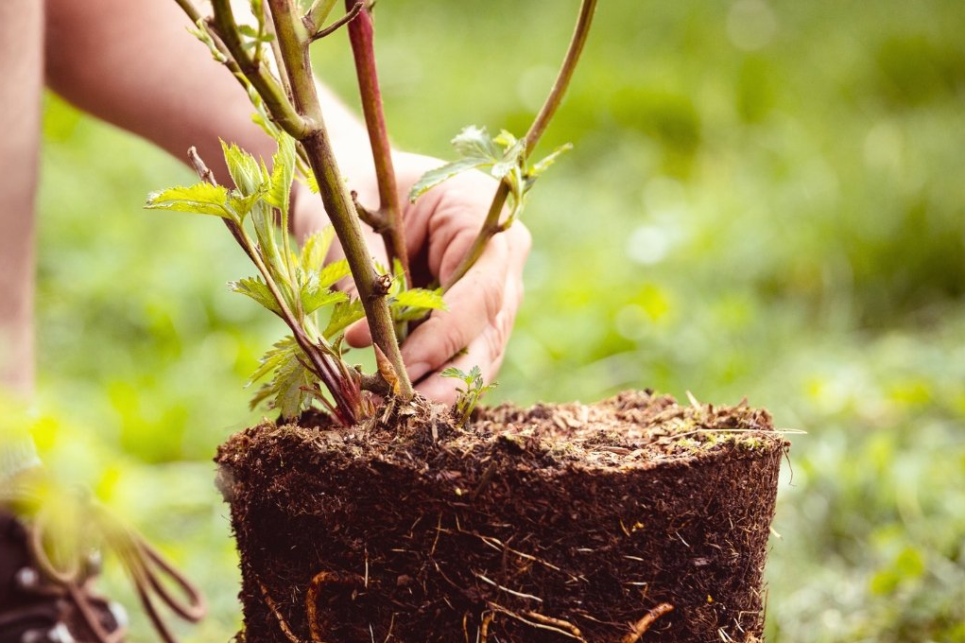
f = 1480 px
Input: does the camera sit more than 100 cm from the plant stem at (295, 324)
(Y/N)
Output: N
Input: How far away from the viewer does the green shoot at (285, 282) sit? (Unit: centimeters) Tell me briefly.
Output: 53.6 cm from the camera.
Input: Which is nearer to us in this shot, the spot at pixel (617, 484) or the spot at pixel (59, 46)? Tell me briefly.
Output: I'd say the spot at pixel (617, 484).
Input: How far off is the spot at pixel (146, 100) from whoever took this picture? (Unit: centimeters) Tell me briefly.
Output: Maybe 75.8 cm.
